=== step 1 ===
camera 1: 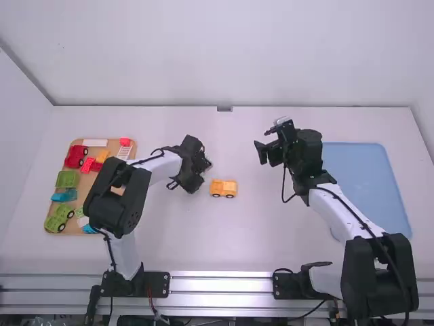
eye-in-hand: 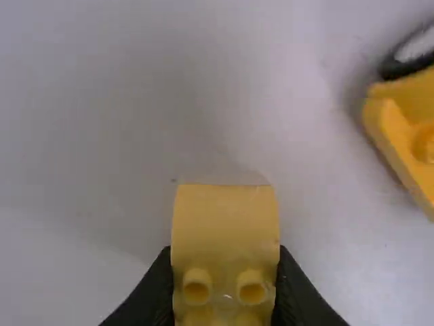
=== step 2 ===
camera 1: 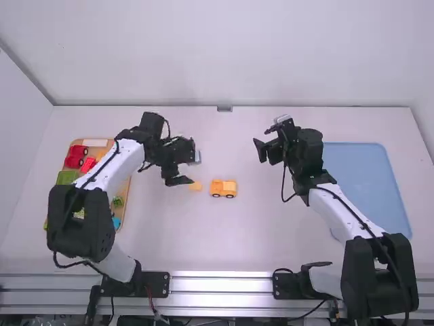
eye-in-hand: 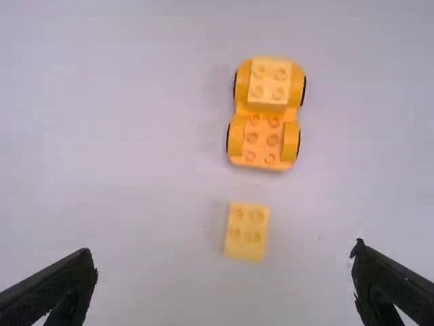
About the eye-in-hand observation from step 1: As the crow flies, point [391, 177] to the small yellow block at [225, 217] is 6.0cm.
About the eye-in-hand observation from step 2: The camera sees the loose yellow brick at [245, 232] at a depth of 21.0cm.
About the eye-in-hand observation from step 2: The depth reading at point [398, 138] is 23.2cm.
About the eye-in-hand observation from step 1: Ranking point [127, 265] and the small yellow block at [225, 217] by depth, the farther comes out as point [127, 265].
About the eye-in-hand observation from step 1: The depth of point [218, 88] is 8.1cm.
